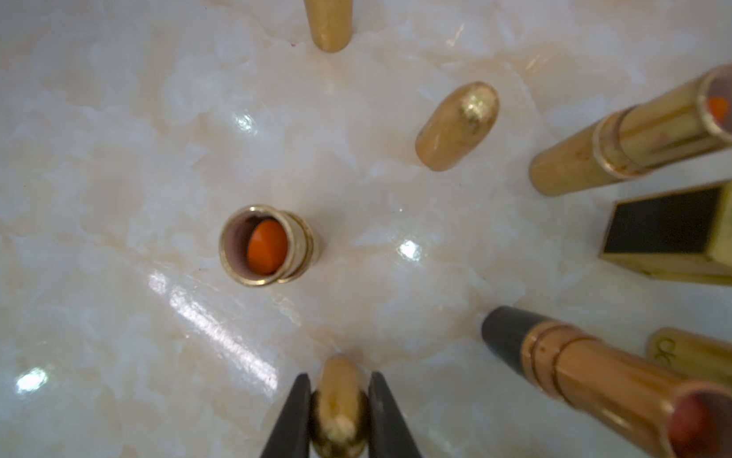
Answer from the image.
Which sits in front relative to the camera, point (204,161) or point (394,406)?
Answer: point (394,406)
Which has the larger distance to the camera, point (646,271) or the rounded gold lipstick cap at (338,412)?
Answer: point (646,271)
Report the point-to-point distance between the black-based tube at (613,384) and the rounded gold lipstick cap at (338,412). In inches, please.
Answer: 2.4
